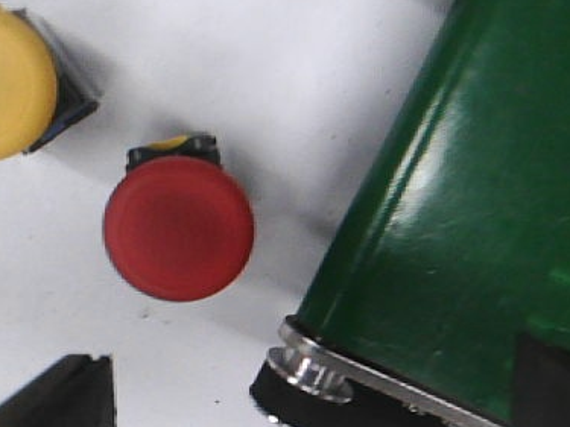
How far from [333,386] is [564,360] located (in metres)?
0.107

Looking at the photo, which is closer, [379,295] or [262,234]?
[379,295]

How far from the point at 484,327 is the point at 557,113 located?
0.207 ft

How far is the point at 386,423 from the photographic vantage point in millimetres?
218

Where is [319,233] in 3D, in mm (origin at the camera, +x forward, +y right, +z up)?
(272, 13, -7)

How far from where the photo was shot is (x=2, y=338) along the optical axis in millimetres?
269

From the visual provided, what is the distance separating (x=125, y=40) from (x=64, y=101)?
4.5cm

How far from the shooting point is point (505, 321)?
0.693 ft

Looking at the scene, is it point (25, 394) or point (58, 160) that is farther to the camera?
point (58, 160)

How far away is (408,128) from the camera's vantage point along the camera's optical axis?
0.666 ft

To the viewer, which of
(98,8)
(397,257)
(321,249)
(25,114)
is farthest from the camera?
(321,249)

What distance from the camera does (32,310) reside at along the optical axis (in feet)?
0.880

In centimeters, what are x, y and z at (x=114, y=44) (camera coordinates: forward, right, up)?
(25.5, -5.7, 5.7)

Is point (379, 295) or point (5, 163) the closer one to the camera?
point (379, 295)

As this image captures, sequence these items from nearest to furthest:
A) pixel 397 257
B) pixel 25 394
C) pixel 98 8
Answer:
pixel 25 394 < pixel 397 257 < pixel 98 8

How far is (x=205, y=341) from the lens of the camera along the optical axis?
10.86 inches

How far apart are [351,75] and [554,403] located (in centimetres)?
17.5

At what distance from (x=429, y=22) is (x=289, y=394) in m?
0.139

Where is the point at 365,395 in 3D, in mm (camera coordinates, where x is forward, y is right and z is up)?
(217, 24, -54)

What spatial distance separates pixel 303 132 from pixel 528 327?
10.3 centimetres

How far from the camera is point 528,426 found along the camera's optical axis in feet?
0.377

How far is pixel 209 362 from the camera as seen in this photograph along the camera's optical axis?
0.278 m

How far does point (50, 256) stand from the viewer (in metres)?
0.266
